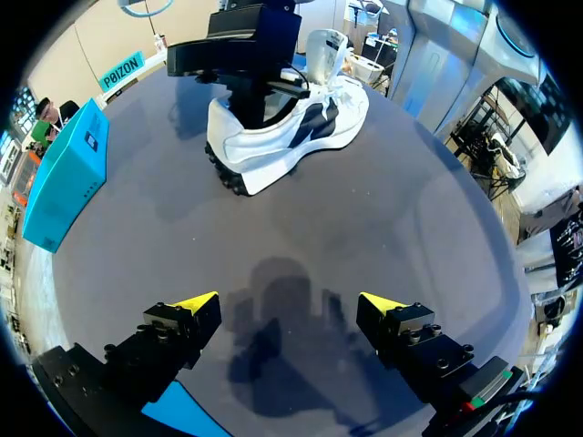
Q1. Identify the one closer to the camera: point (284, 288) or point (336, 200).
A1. point (284, 288)

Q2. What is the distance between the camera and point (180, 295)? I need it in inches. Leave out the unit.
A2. 8

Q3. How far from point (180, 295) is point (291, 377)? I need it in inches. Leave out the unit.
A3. 6

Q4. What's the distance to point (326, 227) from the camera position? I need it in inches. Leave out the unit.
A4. 9

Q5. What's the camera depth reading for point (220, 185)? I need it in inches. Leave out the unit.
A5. 10

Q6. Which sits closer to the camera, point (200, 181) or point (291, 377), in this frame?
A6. point (291, 377)

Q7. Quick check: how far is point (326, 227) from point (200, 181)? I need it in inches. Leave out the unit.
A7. 7

